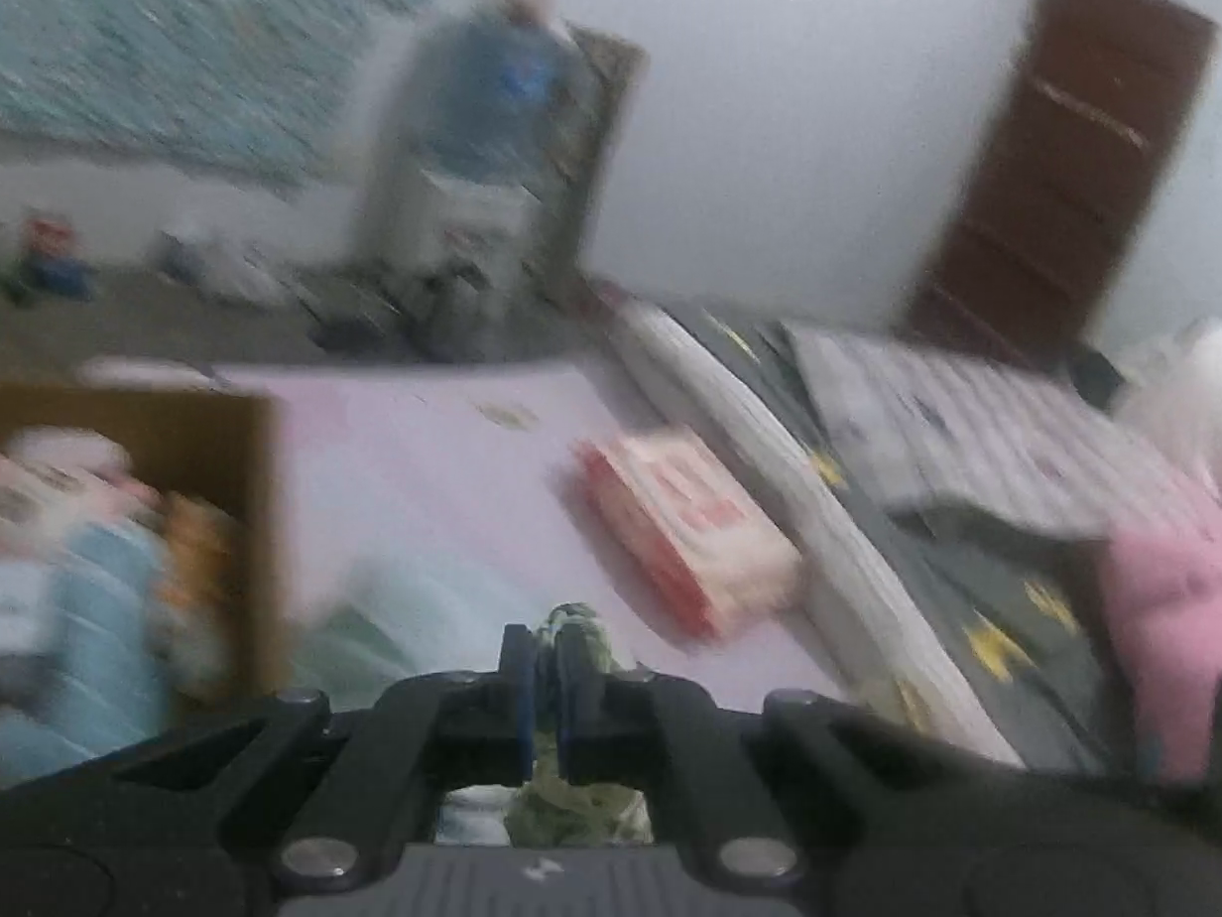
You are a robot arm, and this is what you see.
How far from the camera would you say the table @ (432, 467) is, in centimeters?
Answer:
about 59.6 cm
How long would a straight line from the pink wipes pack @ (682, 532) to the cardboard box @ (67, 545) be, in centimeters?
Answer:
about 41.0 cm
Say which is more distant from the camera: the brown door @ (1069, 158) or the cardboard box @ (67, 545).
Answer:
the brown door
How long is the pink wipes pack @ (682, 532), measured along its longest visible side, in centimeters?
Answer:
about 18.6 cm
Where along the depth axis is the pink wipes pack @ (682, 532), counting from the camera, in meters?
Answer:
about 0.538 m
